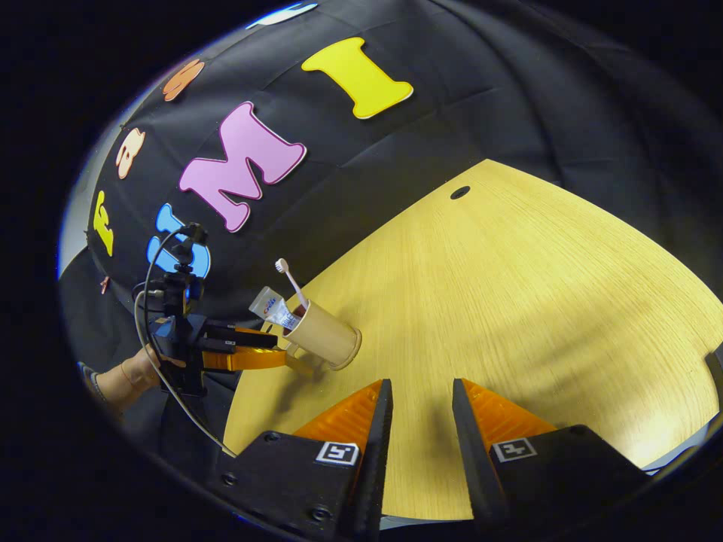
> What depth does the camera see pixel (507, 429) at? Answer in a sentence.
The distance between the lens and pixel (507, 429) is 6.9 cm.
> What depth does the camera see pixel (227, 263) at? Answer in a sentence.
The distance between the lens and pixel (227, 263) is 78.0 cm.
> What depth does the camera see pixel (306, 393) at? Answer in a sentence.
The distance between the lens and pixel (306, 393) is 39.2 cm.
> What depth does the camera see pixel (477, 299) at? Answer in a sentence.
The distance between the lens and pixel (477, 299) is 25.3 cm.
> What depth does the camera see pixel (313, 415) at? Answer in a sentence.
The distance between the lens and pixel (313, 415) is 32.8 cm.
> What depth does the camera see pixel (384, 385) at? Answer in a sentence.
The distance between the lens and pixel (384, 385) is 13.2 cm.
> Check whether the distance from the camera to pixel (498, 333) is below 46 cm. Reply YES or NO.
YES
